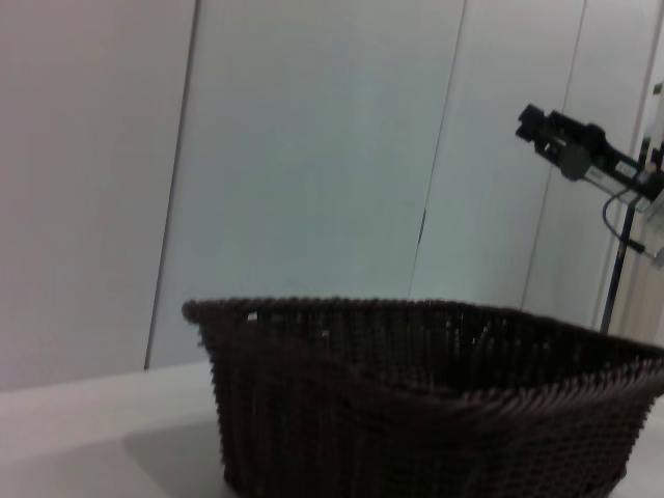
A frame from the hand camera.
How far away from the viewer does point (169, 34) sit in centimeters?
50.3 centimetres.

Locate the black basket and estimate the distance from the camera (centimeters).
(436, 394), 25.6 centimetres

Is it point (365, 259) or point (239, 192) that's closer to the camera?
The nearer one is point (239, 192).

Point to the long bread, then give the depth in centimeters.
This photo doesn't show any long bread.

How far away from the viewer does the table at (92, 436) sit in centimeters?
Maybe 42.3 centimetres.

